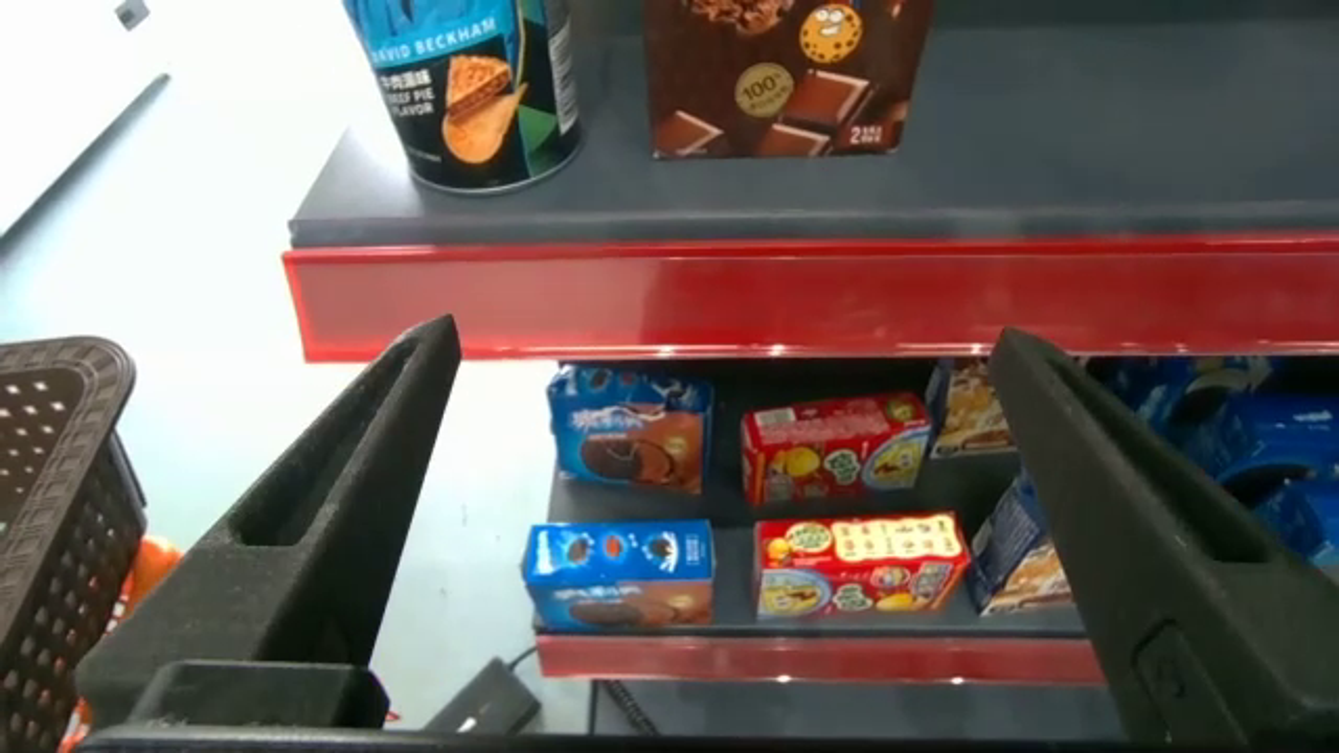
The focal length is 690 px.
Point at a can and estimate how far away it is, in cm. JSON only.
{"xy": [467, 55], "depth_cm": 20.8}
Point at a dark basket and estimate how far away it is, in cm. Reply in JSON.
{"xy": [72, 500], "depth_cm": 24.1}
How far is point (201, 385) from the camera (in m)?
1.365
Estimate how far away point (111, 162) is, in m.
1.810
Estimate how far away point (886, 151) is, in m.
0.245
